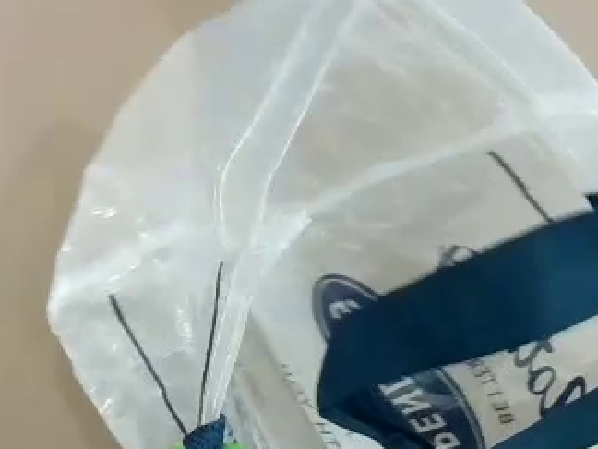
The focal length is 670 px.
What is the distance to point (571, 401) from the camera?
0.264m

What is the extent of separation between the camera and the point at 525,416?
0.883ft

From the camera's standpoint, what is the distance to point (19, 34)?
0.356 m

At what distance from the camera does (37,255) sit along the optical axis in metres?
0.341

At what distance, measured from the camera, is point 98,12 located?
383 millimetres

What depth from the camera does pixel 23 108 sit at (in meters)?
0.350
